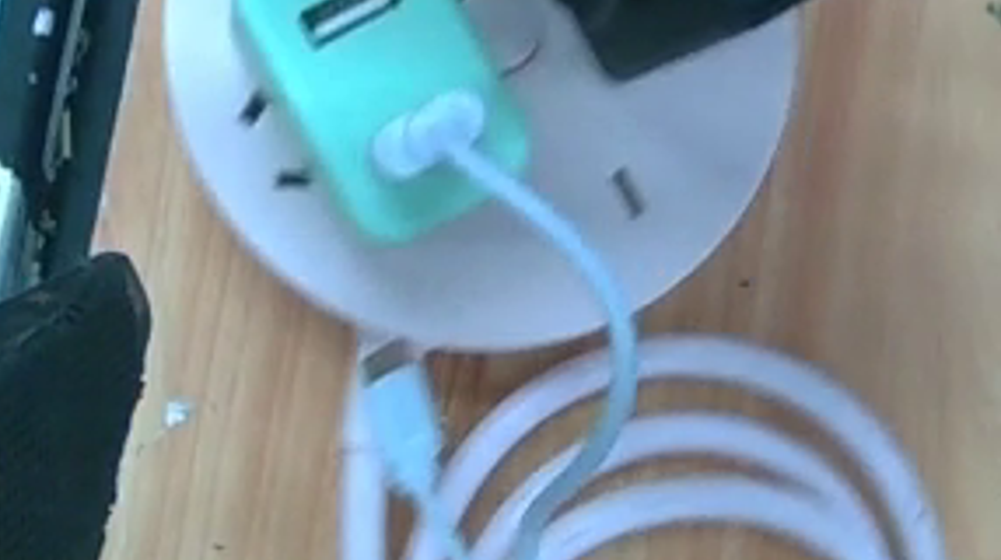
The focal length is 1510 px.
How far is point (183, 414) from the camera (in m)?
0.255
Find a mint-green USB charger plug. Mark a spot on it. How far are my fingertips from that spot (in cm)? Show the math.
Where the fingertips would meet: at (590, 298), depth ~ 14.9 cm
Mint-green USB charger plug: at (351, 22), depth ~ 18.8 cm
Ahead = object depth - fingertip depth = 18.8 - 14.9 = 3.9 cm
Right of the fingertips ~ -3.1 cm
Down from the fingertips ~ -2.9 cm
Straight-line distance = sqrt(ahead**2 + right**2 + down**2) = sqrt(3.9**2 + (-3.1)**2 + (-2.9)**2) = 5.8 cm
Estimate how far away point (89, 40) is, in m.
0.258
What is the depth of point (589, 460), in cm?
25.4
